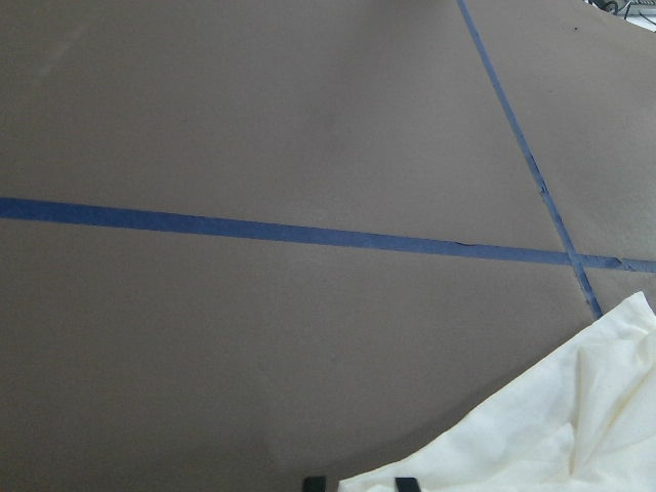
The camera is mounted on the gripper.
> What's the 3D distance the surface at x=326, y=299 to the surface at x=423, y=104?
Looks like 19.2cm.
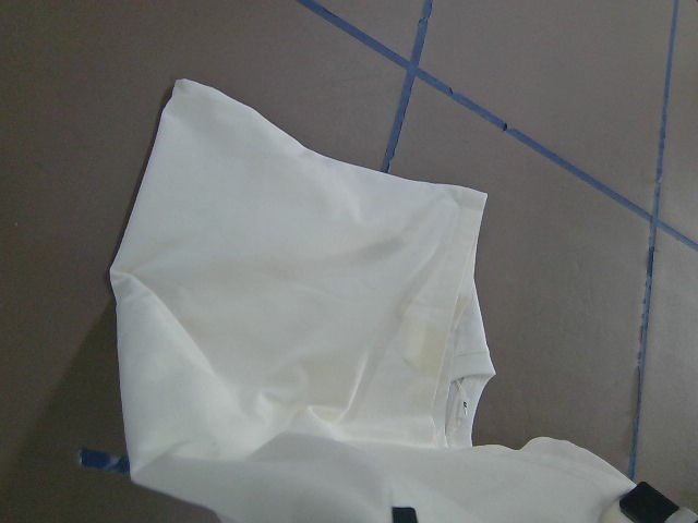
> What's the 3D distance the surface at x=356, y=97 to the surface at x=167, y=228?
Looks like 21.0cm.
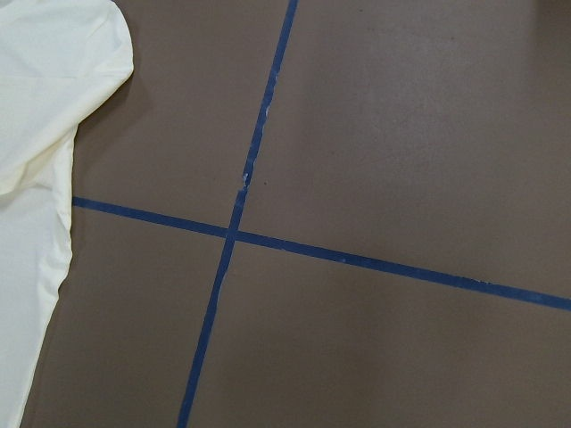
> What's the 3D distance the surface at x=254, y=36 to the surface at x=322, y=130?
Looks like 13.7cm.
